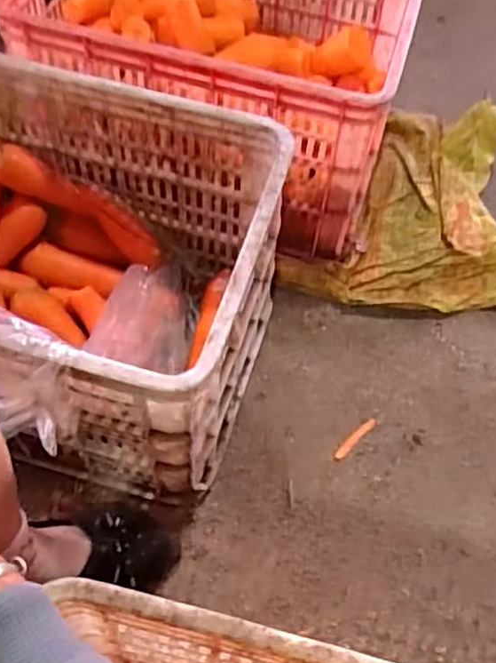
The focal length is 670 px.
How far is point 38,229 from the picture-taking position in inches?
34.63

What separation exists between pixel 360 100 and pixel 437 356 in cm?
35.3

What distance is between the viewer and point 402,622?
0.730 m

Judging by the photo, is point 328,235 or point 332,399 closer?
point 332,399

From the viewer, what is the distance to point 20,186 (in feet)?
2.763

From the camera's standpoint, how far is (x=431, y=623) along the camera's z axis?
0.729 m

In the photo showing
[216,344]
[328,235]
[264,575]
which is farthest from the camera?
[328,235]

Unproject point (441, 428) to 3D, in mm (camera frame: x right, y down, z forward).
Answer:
(249, 126, 848)

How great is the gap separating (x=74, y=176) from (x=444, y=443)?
0.570 metres

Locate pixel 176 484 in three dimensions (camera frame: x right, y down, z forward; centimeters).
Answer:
(-8.2, 17.6, 75.9)

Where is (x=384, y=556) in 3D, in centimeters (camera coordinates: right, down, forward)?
(16.1, 26.4, 76.4)

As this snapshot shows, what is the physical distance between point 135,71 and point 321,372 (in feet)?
1.437

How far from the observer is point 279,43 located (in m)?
1.061

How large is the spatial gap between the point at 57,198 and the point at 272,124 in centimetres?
29.6

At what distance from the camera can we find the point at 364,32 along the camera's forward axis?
3.440 feet

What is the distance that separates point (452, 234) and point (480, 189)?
5.26 inches

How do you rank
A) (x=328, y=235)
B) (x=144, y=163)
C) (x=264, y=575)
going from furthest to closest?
(x=328, y=235)
(x=144, y=163)
(x=264, y=575)

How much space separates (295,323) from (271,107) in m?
0.282

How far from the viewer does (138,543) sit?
71.9cm

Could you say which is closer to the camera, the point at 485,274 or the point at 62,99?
the point at 62,99

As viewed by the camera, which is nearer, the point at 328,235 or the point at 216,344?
the point at 216,344

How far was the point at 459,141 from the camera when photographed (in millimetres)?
1094

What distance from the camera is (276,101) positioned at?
0.820 meters
